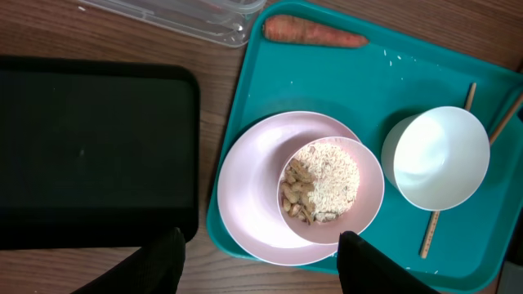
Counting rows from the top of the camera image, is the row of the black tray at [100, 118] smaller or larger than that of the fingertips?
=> Smaller.
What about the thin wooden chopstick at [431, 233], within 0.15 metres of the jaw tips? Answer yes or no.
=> No.
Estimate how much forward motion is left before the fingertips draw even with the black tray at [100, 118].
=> 202 millimetres.
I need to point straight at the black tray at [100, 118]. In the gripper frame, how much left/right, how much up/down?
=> 176 millimetres to the left, then 25 millimetres down.
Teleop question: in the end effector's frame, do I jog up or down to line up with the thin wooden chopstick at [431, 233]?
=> Down.
